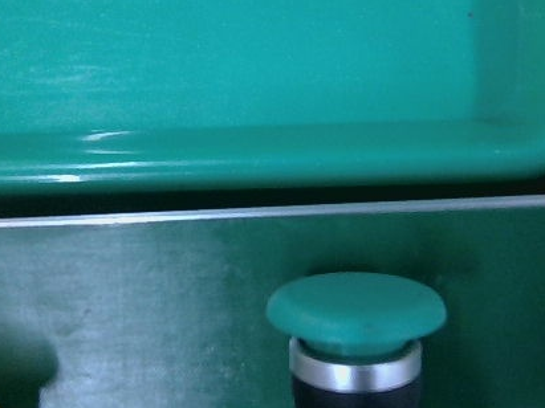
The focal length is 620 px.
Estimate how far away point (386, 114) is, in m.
0.216
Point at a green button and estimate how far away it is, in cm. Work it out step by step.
Location: (349, 314)
Opposite edges: (268, 316), (444, 316)
Apparent size = 444 - 268 = 176 px
Physical size ≈ 4.0 cm
Distance = focal length · physical size / apparent size = 620 · 4.0 / 176 = 14.1 cm
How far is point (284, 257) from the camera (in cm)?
15.7
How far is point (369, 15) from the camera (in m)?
0.211
